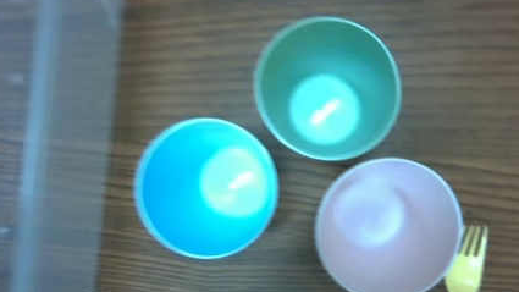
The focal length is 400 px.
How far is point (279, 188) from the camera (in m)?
0.296
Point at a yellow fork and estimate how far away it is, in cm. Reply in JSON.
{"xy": [463, 277], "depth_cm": 28.1}
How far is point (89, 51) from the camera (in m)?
0.303
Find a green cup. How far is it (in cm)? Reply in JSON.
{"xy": [327, 75], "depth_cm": 29.0}
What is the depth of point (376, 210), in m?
0.241
